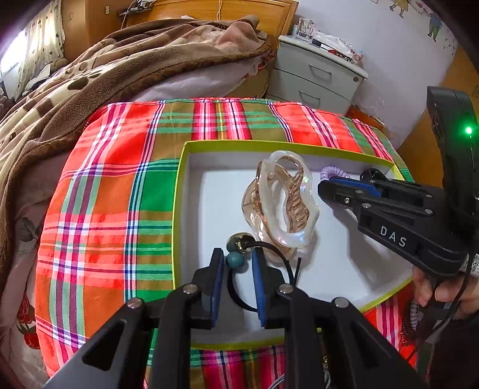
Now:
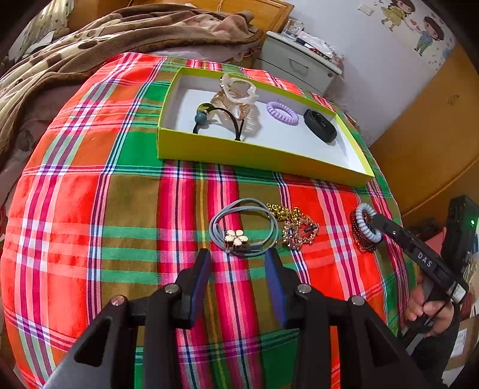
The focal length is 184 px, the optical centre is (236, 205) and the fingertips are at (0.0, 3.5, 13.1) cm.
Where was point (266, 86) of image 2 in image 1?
[315, 147]
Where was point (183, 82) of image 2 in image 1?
[195, 161]
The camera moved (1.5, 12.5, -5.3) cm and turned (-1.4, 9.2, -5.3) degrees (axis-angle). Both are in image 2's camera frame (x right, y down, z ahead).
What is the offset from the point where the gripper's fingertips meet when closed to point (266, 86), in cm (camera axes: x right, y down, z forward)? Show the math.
In image 1: (315, 147)
Lens distortion: too large to triangulate
Estimated depth ≈ 23.4 cm
Right of the camera ≈ 4.5 cm
Down from the camera ≈ -18.0 cm
From the fingertips = (right, down, depth) − fingertips = (4.5, -18.0, 23.4) − (0.0, 3.5, 13.1) = (4.5, -21.5, 10.3) cm
Would closing now pinch that exact spot? no
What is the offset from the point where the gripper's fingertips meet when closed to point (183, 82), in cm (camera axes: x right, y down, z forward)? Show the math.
In image 1: (195, 161)
Lens distortion: too large to triangulate
Estimated depth ≈ 20.7 cm
Right of the camera ≈ -7.5 cm
Down from the camera ≈ -17.1 cm
From the fingertips = (right, down, depth) − fingertips = (-7.5, -17.1, 20.7) − (0.0, 3.5, 13.1) = (-7.5, -20.6, 7.6) cm
Would closing now pinch that exact spot? no
